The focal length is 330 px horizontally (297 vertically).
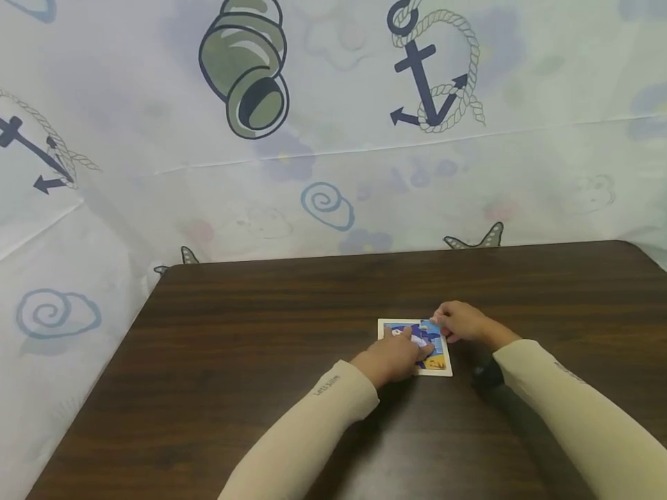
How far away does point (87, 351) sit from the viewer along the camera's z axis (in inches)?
21.95

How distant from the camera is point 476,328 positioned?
0.464 metres

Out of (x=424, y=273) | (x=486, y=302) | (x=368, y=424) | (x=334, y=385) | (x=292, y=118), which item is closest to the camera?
(x=334, y=385)

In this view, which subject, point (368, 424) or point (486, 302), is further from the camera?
point (486, 302)

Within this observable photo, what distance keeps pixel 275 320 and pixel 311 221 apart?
0.772 ft

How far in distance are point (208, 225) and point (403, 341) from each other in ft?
1.594

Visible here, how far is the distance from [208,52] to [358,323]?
52.6cm

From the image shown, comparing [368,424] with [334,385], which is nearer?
[334,385]

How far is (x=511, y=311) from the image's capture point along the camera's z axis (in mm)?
592

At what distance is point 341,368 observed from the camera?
39.5 centimetres

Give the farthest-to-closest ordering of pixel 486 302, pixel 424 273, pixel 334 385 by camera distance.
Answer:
pixel 424 273 → pixel 486 302 → pixel 334 385

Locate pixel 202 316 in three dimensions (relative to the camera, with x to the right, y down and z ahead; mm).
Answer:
(-256, 144, 641)

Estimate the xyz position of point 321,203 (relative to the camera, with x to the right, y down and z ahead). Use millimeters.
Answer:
(-24, -103, 667)

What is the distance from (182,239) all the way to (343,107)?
471mm

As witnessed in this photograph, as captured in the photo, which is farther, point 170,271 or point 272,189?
point 170,271

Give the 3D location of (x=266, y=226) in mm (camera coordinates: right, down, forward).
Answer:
(-144, -56, 713)

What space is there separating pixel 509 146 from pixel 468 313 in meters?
0.329

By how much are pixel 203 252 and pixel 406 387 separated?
1.780 feet

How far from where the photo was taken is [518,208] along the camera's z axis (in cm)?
66.9

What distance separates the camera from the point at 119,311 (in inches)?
24.60

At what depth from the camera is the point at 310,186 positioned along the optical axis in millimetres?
638

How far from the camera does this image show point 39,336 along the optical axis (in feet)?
1.593

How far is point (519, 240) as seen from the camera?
730mm
